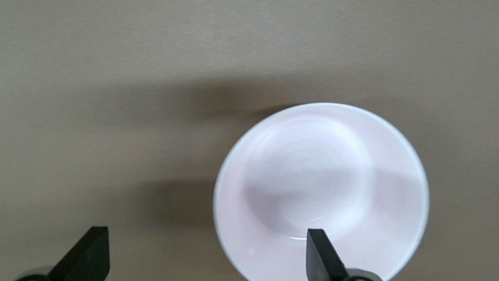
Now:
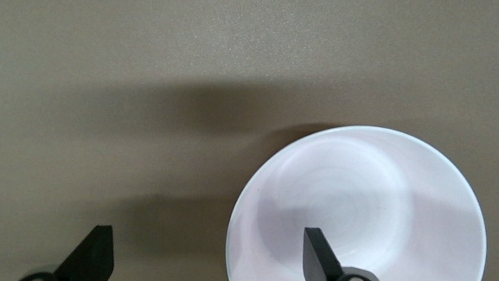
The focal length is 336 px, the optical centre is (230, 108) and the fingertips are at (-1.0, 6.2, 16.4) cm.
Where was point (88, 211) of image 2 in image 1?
[92, 195]
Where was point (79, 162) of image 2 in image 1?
[85, 151]
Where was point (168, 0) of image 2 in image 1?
[160, 2]
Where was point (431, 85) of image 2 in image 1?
[388, 67]
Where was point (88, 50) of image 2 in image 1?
[92, 48]
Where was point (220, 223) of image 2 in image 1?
[210, 196]
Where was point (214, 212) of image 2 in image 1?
[204, 187]
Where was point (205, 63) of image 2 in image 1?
[194, 56]
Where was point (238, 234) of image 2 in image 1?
[227, 203]
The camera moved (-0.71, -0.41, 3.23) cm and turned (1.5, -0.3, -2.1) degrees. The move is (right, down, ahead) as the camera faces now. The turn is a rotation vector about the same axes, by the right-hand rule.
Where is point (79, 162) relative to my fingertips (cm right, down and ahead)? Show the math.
In image 1: (85, 151)
Lens distortion: small
With the camera's turn undone = (85, 151) rotated by (-1.5, 0.3, 2.1) degrees = (85, 155)
Disparity in y = 155 − 162 = -7 px, too small to triangulate
Depth ≈ 20.3 cm
Right of the camera = (x − centre x) × depth ÷ focal length = (79 − 230) × 20.3 ÷ 336 = -9.1 cm
Down from the camera = (y − centre y) × depth ÷ focal length = (162 − 108) × 20.3 ÷ 336 = 3.3 cm
Offset = (right, down, depth) − fingertips = (-9.1, 3.3, 20.3) − (-1.0, 6.2, 16.4) = (-8.1, -2.9, 3.9) cm
Between the fingers? no
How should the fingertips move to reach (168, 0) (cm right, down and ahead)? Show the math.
In image 1: (160, 2)
Lens distortion: small
With the camera's turn undone = (160, 2) rotated by (-1.5, 0.3, 2.1) degrees = (166, 9)
Disparity in y = 9 − 0 = 9 px, too small to triangulate
Depth ≈ 19.0 cm
Right of the camera = (x − centre x) × depth ÷ focal length = (168 − 230) × 19.0 ÷ 336 = -3.5 cm
Down from the camera = (y − centre y) × depth ÷ focal length = (0 − 108) × 19.0 ÷ 336 = -6.1 cm
Offset = (right, down, depth) − fingertips = (-3.5, -6.1, 19.0) − (-1.0, 6.2, 16.4) = (-2.5, -12.3, 2.6) cm
Between the fingers? no
